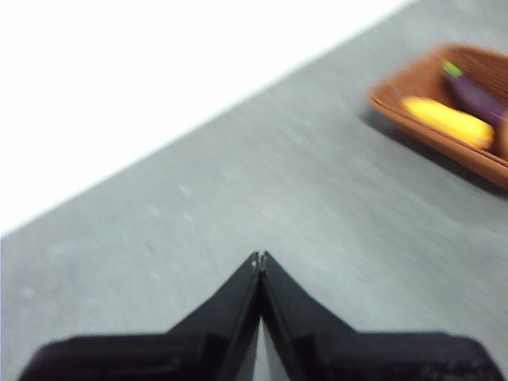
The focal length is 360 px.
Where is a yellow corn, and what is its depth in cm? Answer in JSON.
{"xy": [457, 123], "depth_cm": 46.7}
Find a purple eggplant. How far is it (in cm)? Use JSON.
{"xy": [473, 99], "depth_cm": 51.6}
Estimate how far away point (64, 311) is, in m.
0.524
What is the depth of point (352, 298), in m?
0.403
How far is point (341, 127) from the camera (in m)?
0.616
